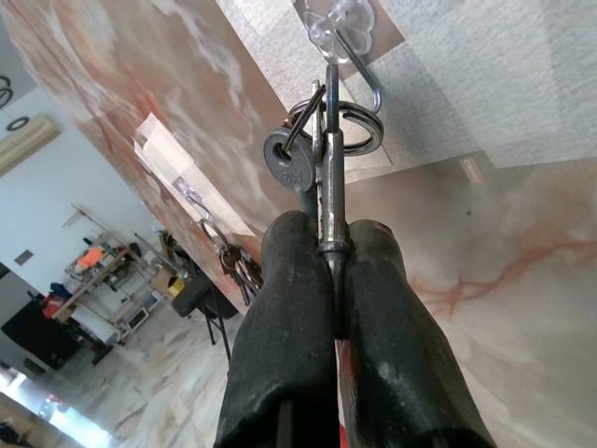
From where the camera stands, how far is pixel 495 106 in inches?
3.83

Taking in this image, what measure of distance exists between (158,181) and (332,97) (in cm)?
31.8

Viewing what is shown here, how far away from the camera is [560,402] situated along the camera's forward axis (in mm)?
171

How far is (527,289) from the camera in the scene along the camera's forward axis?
5.37 inches

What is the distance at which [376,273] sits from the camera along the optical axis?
74mm

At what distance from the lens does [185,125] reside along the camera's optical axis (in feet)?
0.80

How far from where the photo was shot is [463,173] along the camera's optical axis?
0.12 meters

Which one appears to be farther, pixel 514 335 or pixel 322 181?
pixel 514 335

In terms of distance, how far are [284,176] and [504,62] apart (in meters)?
0.07

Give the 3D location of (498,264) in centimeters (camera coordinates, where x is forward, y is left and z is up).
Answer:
(13.7, -7.2, -1.4)

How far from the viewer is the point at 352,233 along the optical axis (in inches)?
3.81

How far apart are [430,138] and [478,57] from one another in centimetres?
2.9

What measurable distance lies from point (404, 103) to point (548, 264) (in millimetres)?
70

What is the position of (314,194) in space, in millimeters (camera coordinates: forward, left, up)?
(113, -4, 9)

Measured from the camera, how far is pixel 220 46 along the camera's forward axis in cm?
16.0

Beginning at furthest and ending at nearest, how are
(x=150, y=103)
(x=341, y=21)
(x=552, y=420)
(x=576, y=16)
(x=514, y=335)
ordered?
(x=150, y=103) → (x=552, y=420) → (x=514, y=335) → (x=341, y=21) → (x=576, y=16)

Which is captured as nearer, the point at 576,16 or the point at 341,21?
the point at 576,16

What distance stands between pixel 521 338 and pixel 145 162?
13.28 inches

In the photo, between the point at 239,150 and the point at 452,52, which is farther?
the point at 239,150

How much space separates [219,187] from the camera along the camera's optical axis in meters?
0.28

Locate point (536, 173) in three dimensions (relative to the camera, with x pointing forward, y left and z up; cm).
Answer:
(10.2, -6.4, 1.5)

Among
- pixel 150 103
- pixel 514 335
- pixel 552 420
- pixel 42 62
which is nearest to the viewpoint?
pixel 514 335

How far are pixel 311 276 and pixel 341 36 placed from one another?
0.08 meters
